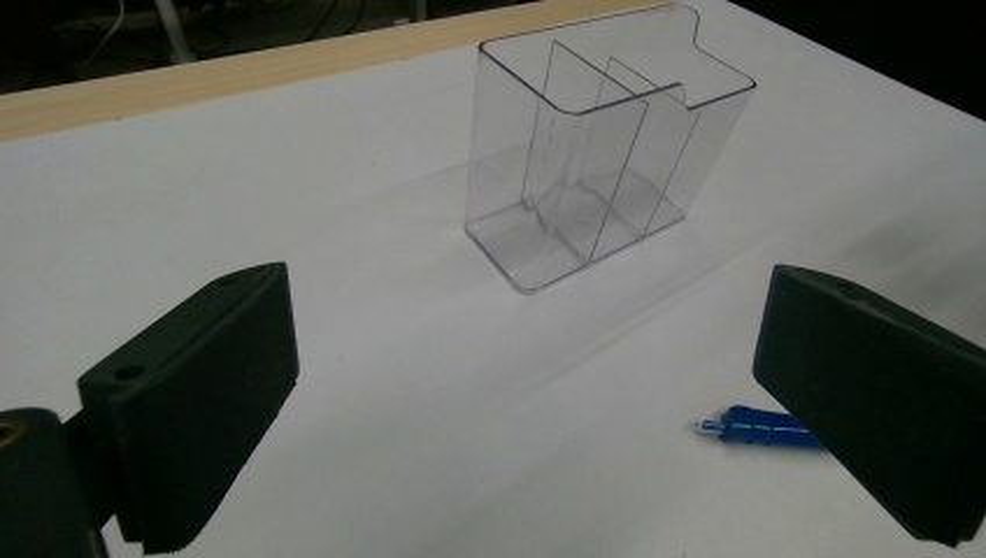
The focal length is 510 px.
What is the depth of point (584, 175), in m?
0.204
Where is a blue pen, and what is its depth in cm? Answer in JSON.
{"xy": [747, 424], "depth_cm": 20.7}
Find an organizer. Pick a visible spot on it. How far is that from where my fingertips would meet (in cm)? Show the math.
Where the fingertips would meet: at (538, 288), depth: about 11.2 cm
Organizer: at (617, 175), depth: about 21.9 cm
Forward = object depth - fingertip depth = 21.9 - 11.2 = 10.7 cm
Right of the fingertips: about 4.4 cm
Down from the fingertips: about -4.7 cm
Straight-line distance = sqrt(forward^2 + right^2 + down^2) = sqrt(10.7^2 + 4.4^2 + (-4.7)^2) = 12.5 cm
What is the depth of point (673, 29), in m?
0.259
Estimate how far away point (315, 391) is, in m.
0.208
